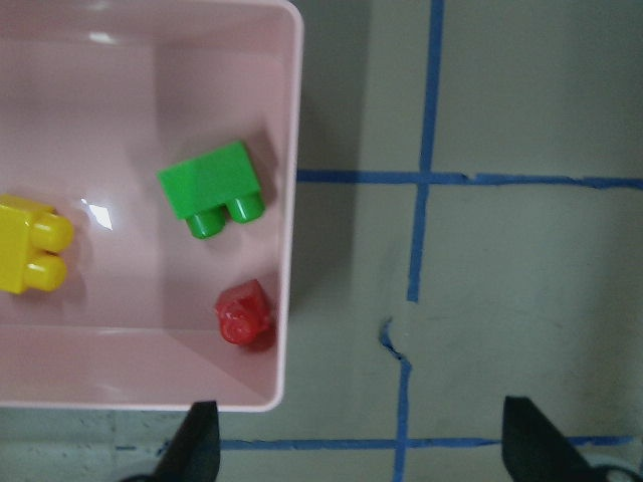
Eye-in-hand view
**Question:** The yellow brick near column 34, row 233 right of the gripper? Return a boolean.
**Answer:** false

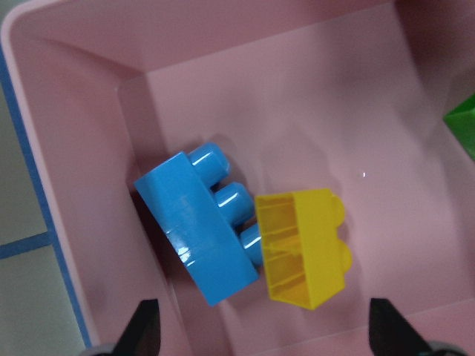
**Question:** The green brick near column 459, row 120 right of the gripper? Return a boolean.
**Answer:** true

